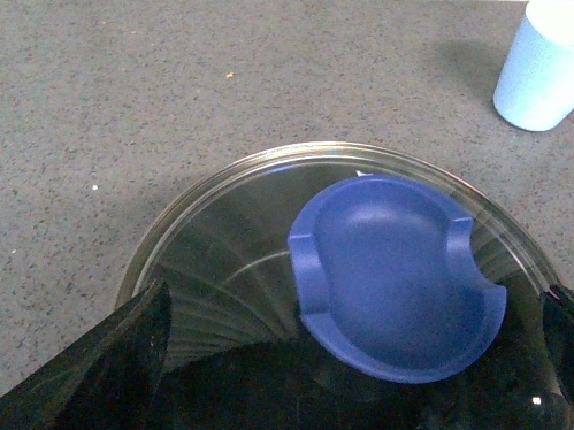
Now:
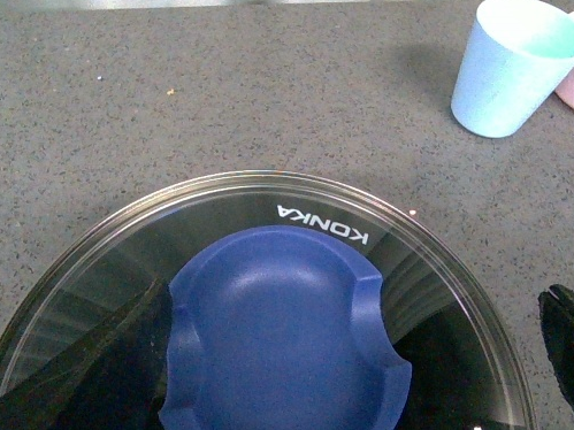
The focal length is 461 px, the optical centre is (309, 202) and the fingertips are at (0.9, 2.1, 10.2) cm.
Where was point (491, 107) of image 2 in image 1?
[534, 101]
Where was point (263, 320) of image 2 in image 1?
[372, 250]
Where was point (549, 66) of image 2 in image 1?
out of view
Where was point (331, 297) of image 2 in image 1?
[427, 235]
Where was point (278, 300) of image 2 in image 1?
[383, 236]
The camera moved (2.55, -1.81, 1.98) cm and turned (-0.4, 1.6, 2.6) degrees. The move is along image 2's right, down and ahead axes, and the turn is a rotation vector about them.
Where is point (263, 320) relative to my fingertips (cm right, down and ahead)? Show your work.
Same point in image 1: (372, 250)
Lens distortion: small
Corrected for the turn = (372, 250) rotated by (0.4, -1.6, -2.6) degrees = (361, 244)
Disparity in x = 361 − 263 = 98 px
Pixels from centre = 361 − 309 = 52 px
Depth = (focal length × move right − pixels from centre × move ahead) ÷ disparity = (461 × 2.55 − 52 × 1.98) ÷ 98 = (1175.55 − 102.96) ÷ 98 = 1072.59 ÷ 98 = 10.9 cm
Right of the camera = (x − centre x) × depth ÷ focal length = (263 − 309) × 10.9 ÷ 461 = -1.1 cm
Down from the camera = (y − centre y) × depth ÷ focal length = (320 − 202) × 10.9 ÷ 461 = 2.8 cm
Offset = (right, down, depth) − fingertips = (-1.1, 2.8, 10.9) − (0.9, 2.1, 10.2) = (-2.0, 0.7, 0.7) cm
Between the fingers? maybe
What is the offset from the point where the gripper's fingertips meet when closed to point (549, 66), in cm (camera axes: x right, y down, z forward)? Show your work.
Same point in image 1: out of view, so can't triangulate
Depth ≈ 28.6 cm
Right of the camera ≈ 15.0 cm
Down from the camera ≈ -8.6 cm
Offset = (right, down, depth) − fingertips = (15.0, -8.6, 28.6) − (0.9, 2.1, 10.2) = (14.1, -10.7, 18.4) cm
Between the fingers? no
